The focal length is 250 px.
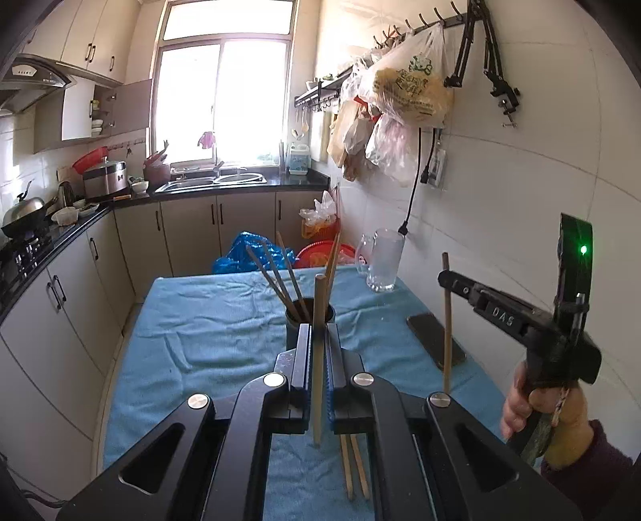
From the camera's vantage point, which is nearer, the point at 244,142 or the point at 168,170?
the point at 168,170

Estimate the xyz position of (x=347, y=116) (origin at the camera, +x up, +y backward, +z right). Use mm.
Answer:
(725, -1027, 138)

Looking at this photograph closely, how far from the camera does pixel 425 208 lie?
739 mm

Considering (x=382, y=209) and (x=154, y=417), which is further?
(x=382, y=209)

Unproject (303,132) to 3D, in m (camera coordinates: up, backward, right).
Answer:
(1.025, -1.679, -0.118)

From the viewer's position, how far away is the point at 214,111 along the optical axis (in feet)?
5.157

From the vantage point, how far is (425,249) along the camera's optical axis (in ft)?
2.516

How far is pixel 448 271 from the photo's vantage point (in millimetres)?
231

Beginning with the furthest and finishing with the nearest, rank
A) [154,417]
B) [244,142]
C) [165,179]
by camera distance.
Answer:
[244,142] > [165,179] > [154,417]

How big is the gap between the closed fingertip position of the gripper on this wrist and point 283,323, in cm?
39.4

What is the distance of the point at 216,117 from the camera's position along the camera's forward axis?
1609mm

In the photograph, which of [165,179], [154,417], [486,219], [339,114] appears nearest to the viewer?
[154,417]

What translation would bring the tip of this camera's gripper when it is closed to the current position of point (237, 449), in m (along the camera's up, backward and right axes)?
(-0.013, 0.082, -0.021)

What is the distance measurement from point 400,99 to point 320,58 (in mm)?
1446

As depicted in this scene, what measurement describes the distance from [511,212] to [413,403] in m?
0.590

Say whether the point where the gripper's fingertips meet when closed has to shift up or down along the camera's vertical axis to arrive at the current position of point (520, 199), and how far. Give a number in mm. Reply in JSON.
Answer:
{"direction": "up", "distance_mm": 190}

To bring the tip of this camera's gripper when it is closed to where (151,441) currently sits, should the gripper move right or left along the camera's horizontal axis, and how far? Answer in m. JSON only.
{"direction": "left", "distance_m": 0.047}

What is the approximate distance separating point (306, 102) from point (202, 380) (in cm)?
180.8

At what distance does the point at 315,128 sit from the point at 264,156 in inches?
19.83

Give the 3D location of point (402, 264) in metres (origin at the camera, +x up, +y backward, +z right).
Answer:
(0.009, -0.898, 0.315)

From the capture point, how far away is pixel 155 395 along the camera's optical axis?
0.301 metres

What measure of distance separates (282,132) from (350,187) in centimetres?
97.7

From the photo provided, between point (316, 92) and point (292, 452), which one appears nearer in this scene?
point (292, 452)

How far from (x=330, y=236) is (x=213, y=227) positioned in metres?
0.730

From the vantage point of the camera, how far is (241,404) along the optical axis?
66 millimetres

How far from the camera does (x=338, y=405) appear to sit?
7.3 cm

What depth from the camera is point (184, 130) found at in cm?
157.5
